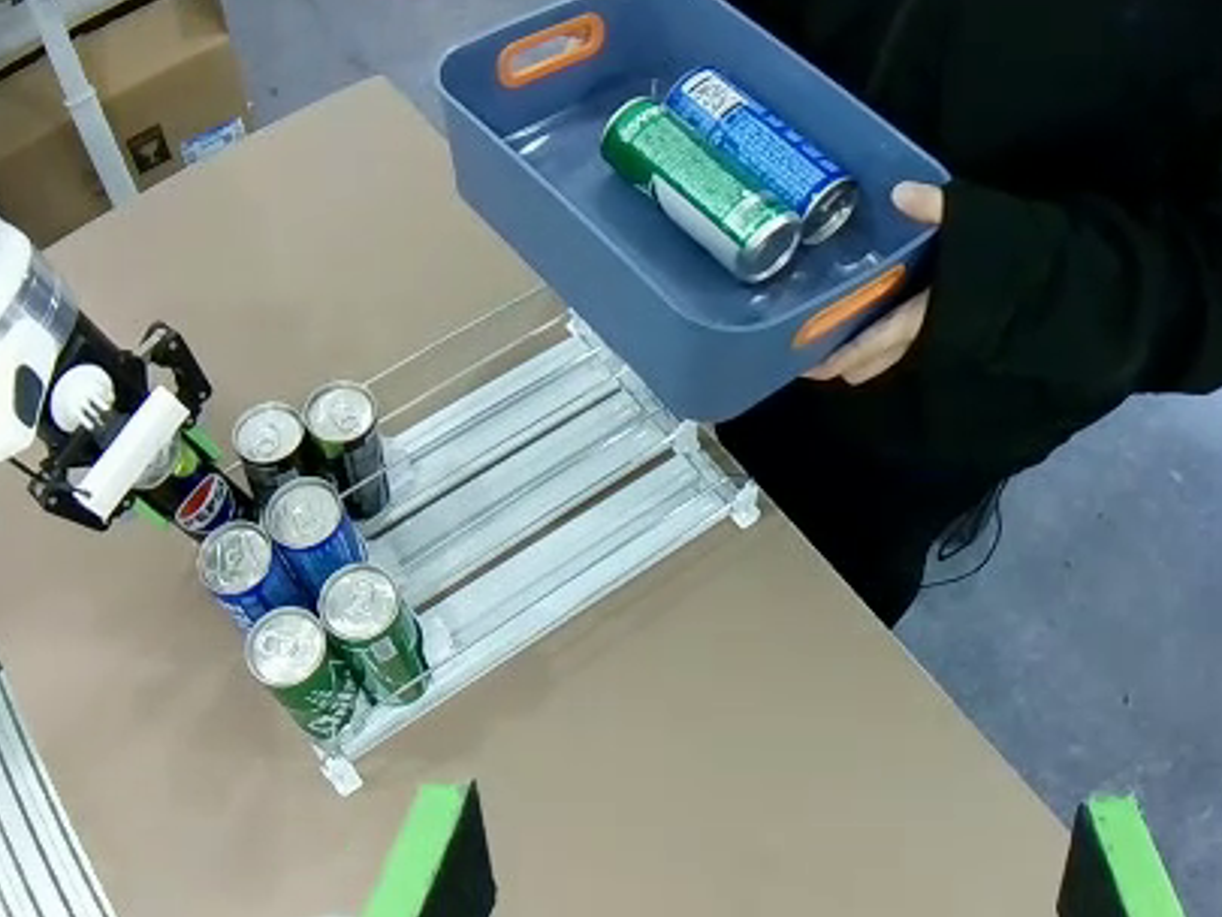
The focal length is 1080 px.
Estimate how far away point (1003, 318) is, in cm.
57.8
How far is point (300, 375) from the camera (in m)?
0.873
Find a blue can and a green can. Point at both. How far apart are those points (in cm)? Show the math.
Blue can: at (722, 113), depth ≈ 64.2 cm
Green can: at (749, 233), depth ≈ 61.2 cm
Offset in the image plane ≈ 8.9 cm
Depth offset = 64.2 - 61.2 = 3.0 cm
Straight-line distance = sqrt(offset in the image plane^2 + depth offset^2) = sqrt(8.9^2 + 3.0^2) = 9.4 cm
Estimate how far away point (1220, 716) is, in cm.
178.0
